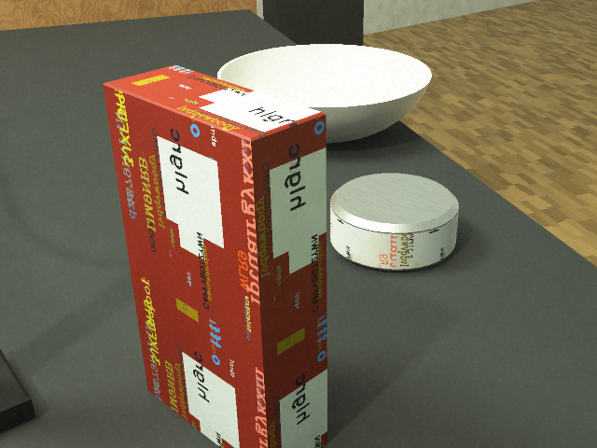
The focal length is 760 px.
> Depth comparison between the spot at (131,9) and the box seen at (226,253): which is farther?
the spot at (131,9)
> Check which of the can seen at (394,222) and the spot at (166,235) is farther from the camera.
the can seen at (394,222)
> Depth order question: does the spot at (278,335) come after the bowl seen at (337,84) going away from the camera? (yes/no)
no
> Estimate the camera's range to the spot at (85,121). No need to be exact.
roughly 74 centimetres
